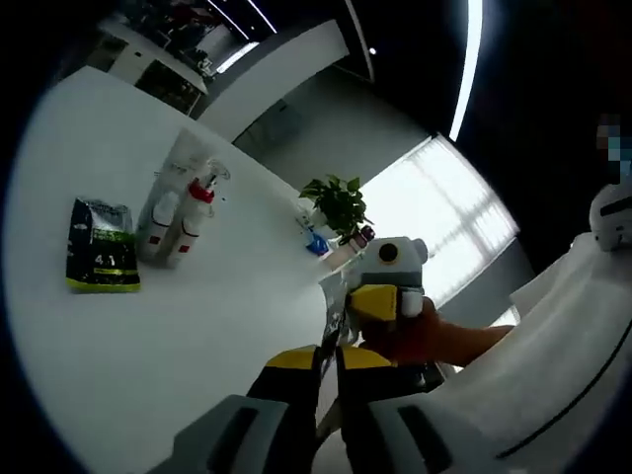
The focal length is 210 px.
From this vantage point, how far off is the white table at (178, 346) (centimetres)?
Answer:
19.5 centimetres or so.
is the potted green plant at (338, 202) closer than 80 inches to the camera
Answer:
yes
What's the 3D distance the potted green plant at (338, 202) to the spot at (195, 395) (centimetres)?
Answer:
My estimate is 97.0 centimetres.
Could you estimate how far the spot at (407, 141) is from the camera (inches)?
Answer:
About 90.4 inches.
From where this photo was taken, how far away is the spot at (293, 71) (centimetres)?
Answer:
Looks like 188.1 centimetres.
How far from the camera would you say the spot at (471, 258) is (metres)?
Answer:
Roughly 2.008 metres.
